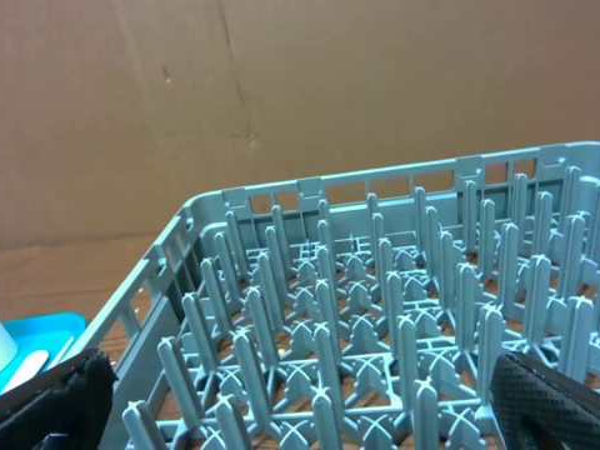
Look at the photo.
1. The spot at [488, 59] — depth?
Maybe 519 millimeters.
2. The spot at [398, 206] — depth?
Maybe 485 millimeters.
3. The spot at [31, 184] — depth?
Maybe 671 millimeters.
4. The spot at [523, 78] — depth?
Maybe 524 millimeters.
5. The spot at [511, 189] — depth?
Maybe 463 millimeters.
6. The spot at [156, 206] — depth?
Maybe 662 millimeters.
